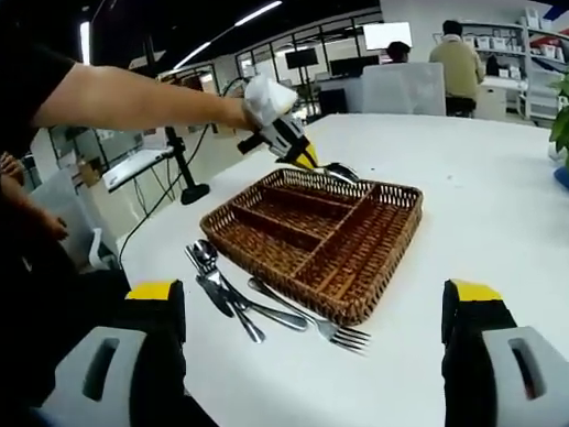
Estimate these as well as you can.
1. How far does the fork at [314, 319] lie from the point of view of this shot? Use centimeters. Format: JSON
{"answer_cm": 27.4}
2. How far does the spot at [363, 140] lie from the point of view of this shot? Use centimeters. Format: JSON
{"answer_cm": 75.1}
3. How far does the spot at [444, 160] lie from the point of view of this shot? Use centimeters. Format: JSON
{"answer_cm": 49.9}
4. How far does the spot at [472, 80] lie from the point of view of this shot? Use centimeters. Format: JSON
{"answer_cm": 129.7}
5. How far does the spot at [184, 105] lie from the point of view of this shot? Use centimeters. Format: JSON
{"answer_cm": 33.1}
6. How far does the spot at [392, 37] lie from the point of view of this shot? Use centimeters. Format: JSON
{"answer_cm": 211.2}
